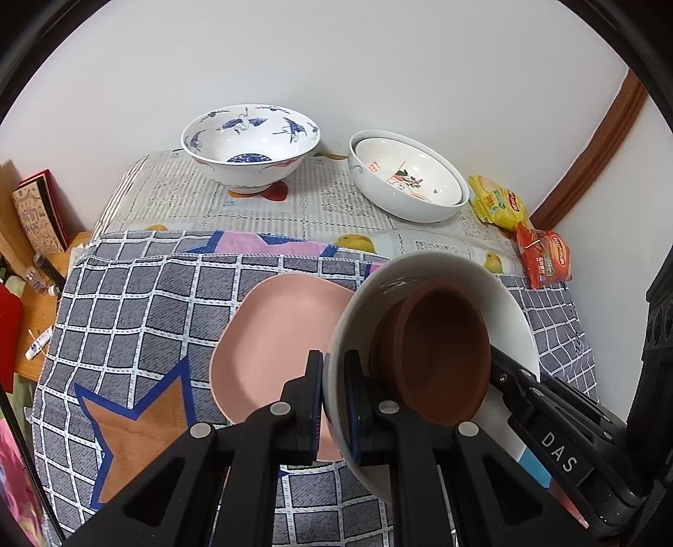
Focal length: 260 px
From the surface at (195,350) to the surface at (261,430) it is 0.170m.
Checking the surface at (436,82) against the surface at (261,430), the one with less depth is the surface at (261,430).
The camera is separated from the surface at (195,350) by 0.203m.
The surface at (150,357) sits 0.175m from the camera.
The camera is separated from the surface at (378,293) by 0.111m.
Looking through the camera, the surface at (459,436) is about 0.062m away.
